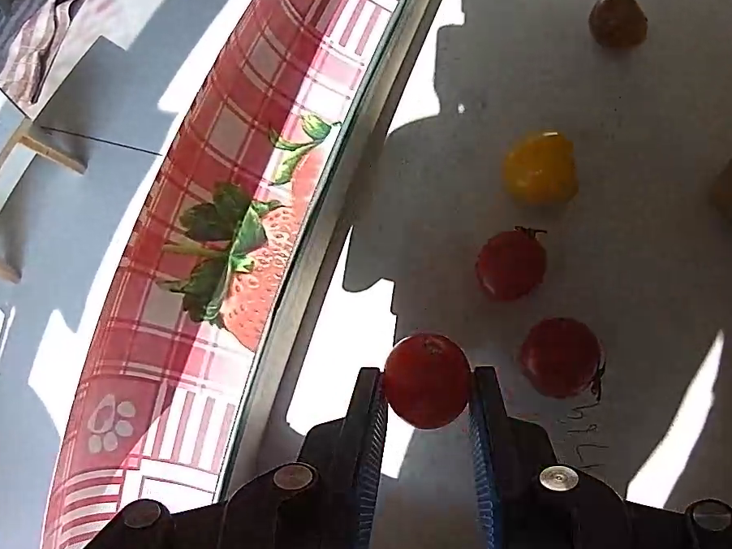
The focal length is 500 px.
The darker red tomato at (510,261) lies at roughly five inches from the camera.
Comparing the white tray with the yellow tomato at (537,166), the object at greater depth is the white tray.
